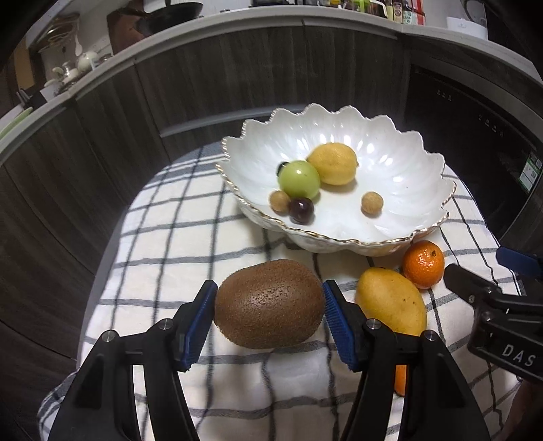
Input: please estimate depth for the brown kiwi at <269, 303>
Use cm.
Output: 9.2 cm
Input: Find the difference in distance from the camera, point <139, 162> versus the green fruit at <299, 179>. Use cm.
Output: 55.8 cm
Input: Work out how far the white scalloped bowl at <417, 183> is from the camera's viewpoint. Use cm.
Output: 22.3 cm
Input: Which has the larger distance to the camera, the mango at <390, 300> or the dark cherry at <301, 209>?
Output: the dark cherry
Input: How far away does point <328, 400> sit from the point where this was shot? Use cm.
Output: 11.6 cm
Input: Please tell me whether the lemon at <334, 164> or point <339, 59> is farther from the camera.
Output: point <339, 59>
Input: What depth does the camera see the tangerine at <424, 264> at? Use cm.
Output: 15.0 cm
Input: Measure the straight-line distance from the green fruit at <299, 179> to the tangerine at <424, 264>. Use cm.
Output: 15.6 cm
